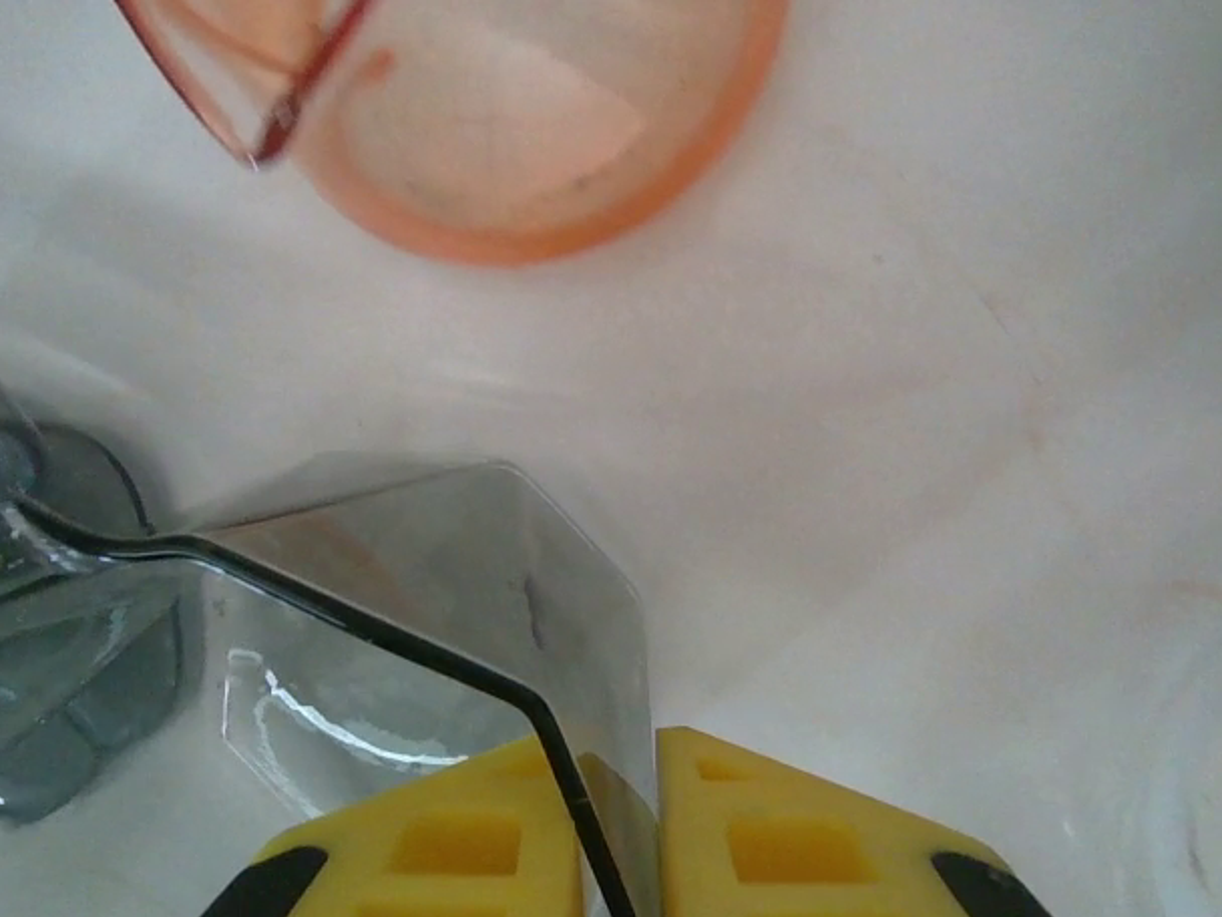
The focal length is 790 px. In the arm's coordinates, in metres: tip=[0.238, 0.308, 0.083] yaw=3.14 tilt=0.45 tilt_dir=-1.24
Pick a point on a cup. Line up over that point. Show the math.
Cup: at (519, 121)
Spot straight below the gripper: (677, 633)
Offset right in the image ≈ -0.032 m
Offset up in the image ≈ 0.105 m
Image right, in the arm's axes = (cos(yaw), sin(yaw)) = (cos(3.14), sin(3.14)) = (-1.000, 0.002)
Image up, in the arm's axes = (-sin(yaw), cos(yaw)) = (-0.002, -1.000)
Move = offset right × image right + offset up × image up = -0.032 × (-1.000, 0.002) + 0.105 × (-0.002, -1.000) = (0.032, -0.105) m
Target = tip + move = (0.238, 0.308) + (0.032, -0.105) = (0.270, 0.203) m
Distance to move = √(0.032² + (-0.105)²) = 0.110 m
Already lined up (within 0.02 m)? 0.110 ≥ 0.02, so no
